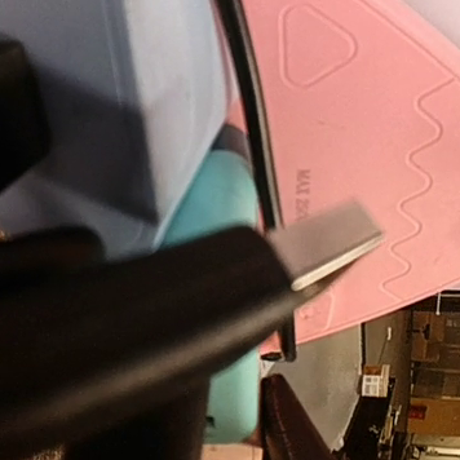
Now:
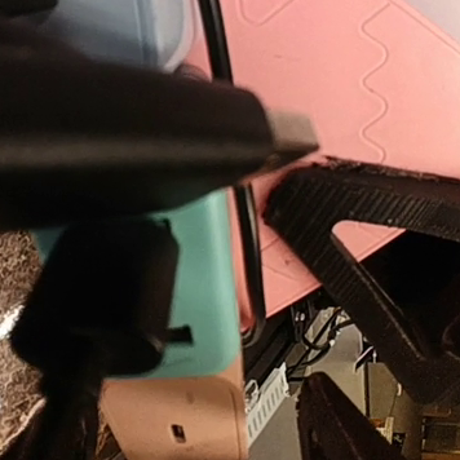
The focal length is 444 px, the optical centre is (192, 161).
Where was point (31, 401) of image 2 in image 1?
hidden
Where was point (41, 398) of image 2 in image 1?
hidden
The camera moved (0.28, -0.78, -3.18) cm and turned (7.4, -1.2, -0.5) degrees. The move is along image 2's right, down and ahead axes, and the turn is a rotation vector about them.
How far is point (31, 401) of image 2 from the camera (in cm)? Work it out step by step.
Same point in image 1: hidden, so can't triangulate
Depth ≈ 20.8 cm
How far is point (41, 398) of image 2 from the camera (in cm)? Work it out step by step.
Same point in image 1: hidden, so can't triangulate
Depth ≈ 21.3 cm
